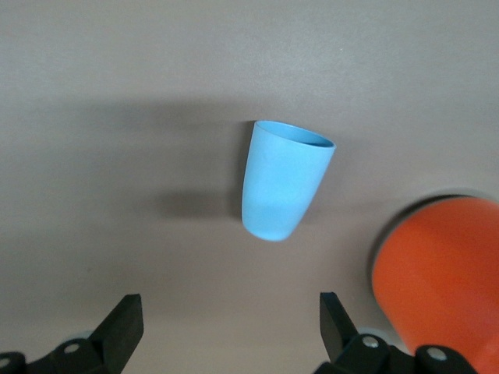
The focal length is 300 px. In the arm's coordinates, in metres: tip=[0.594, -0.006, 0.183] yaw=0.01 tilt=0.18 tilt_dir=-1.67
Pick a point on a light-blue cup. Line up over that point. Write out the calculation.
Light-blue cup: at (290, 156)
Where the gripper would land: (241, 206)
Gap right in the image ≈ 0.045 m
Gap up in the image ≈ 0.055 m
Image right, in the arm's axes = (cos(yaw), sin(yaw)) = (cos(0.01), sin(0.01)) = (1.000, 0.010)
Image up, in the arm's axes = (-sin(yaw), cos(yaw)) = (-0.010, 1.000)
Move = gap right · image right + gap up · image up = 0.045 · (1.000, 0.010) + 0.055 · (-0.010, 1.000) = (0.044, 0.055) m
Goal = tip + move = (0.594, -0.006) + (0.044, 0.055) = (0.638, 0.049) m
Distance to move = √(0.044² + 0.055²) = 0.070 m
Lined up already (within 0.02 m)? 0.070 ≥ 0.02, so no
